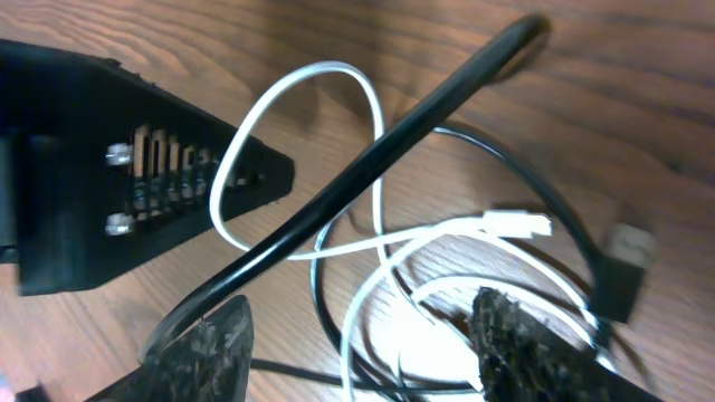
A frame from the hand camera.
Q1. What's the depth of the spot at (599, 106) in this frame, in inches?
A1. Roughly 5.3 in from the viewpoint.

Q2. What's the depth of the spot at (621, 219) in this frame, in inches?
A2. Roughly 5.2 in from the viewpoint.

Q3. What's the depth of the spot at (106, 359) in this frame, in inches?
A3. Roughly 13.0 in from the viewpoint.

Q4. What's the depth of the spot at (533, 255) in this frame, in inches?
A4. Roughly 5.7 in from the viewpoint.

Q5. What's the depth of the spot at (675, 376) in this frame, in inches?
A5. Roughly 4.8 in from the viewpoint.

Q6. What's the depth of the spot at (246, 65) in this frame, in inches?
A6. Roughly 9.4 in from the viewpoint.

